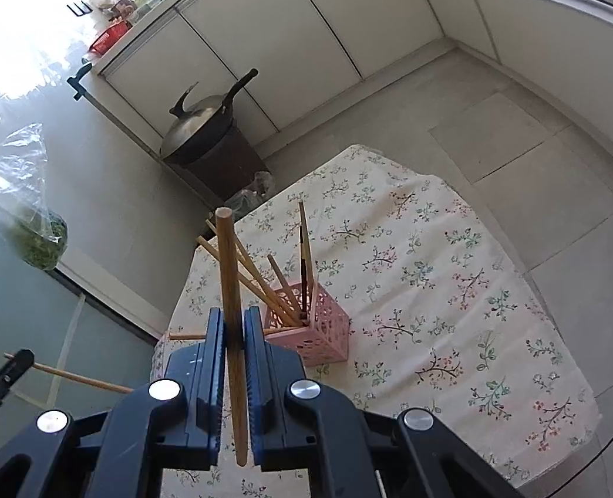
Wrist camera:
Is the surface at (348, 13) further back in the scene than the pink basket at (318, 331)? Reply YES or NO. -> YES
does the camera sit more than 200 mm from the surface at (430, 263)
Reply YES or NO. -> YES
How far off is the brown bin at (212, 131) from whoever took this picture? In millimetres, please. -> about 1077 mm
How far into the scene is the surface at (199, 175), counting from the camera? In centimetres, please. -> about 121.6 cm
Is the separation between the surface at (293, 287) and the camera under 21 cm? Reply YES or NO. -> NO
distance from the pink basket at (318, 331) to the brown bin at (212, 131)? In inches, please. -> about 34.3 in
